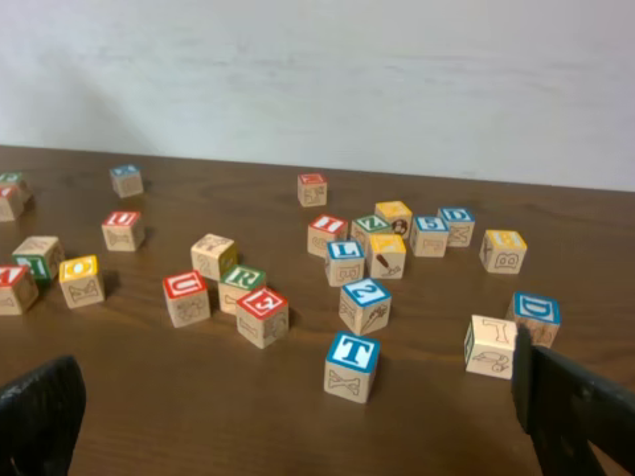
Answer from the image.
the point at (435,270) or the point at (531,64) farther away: the point at (531,64)
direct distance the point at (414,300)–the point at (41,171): 54.7 cm
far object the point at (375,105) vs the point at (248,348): the point at (375,105)
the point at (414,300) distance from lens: 38.1 cm
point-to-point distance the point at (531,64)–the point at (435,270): 29.7 cm
